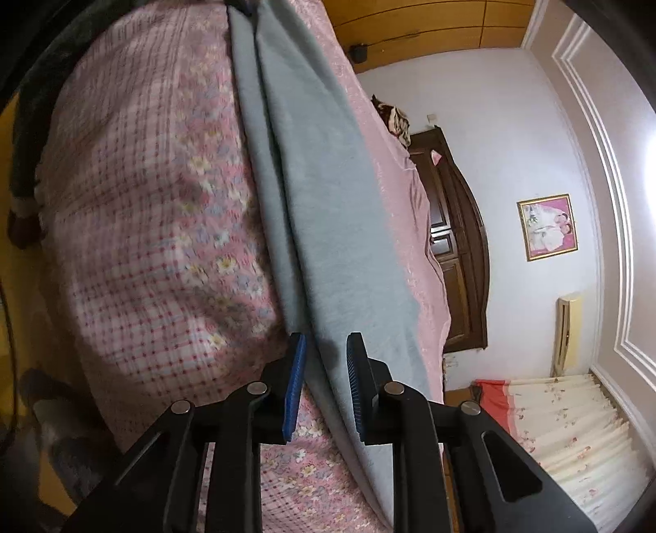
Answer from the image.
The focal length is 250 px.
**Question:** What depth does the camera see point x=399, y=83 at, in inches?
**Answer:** 82.8

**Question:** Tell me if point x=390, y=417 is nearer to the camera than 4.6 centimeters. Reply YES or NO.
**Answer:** NO

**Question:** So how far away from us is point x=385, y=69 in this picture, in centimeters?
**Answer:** 210.1

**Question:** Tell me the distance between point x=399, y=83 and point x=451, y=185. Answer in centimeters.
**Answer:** 132.0

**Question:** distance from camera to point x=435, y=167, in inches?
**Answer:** 86.0

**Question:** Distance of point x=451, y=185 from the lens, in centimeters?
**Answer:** 217.8

